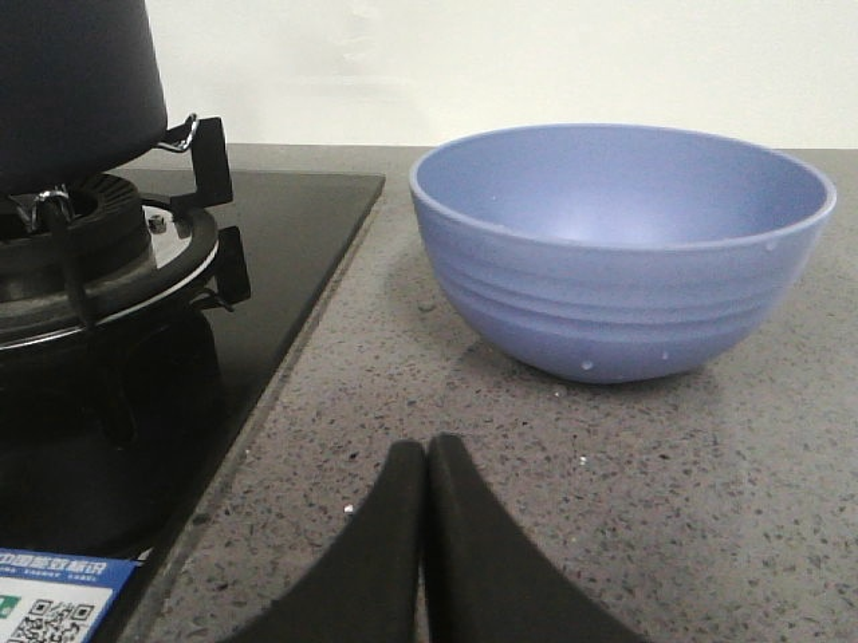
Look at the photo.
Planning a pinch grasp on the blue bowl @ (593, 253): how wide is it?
12.0 cm

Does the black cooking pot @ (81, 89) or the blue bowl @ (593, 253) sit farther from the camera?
The black cooking pot

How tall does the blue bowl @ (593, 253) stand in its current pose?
7.4 cm

